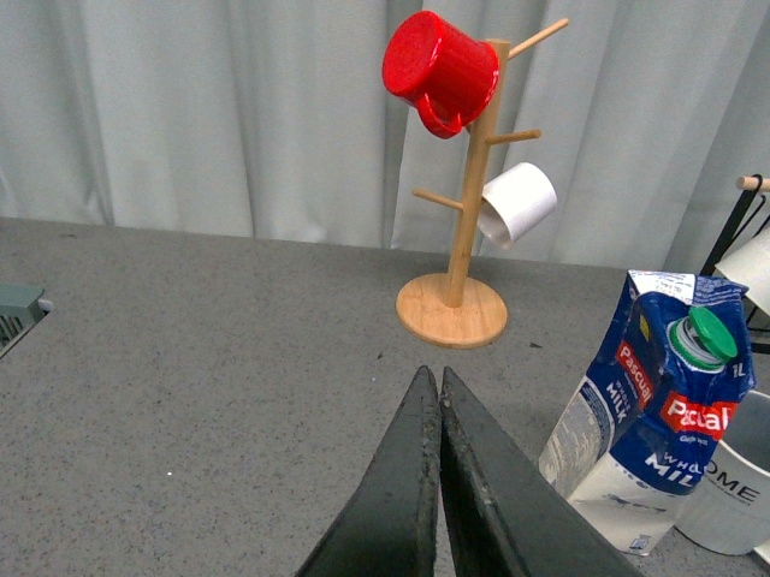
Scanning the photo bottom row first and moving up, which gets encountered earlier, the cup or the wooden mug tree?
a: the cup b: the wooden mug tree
b
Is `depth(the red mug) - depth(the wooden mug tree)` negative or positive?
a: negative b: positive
a
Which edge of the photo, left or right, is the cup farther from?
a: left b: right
a
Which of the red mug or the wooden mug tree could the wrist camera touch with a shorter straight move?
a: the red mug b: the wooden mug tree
a
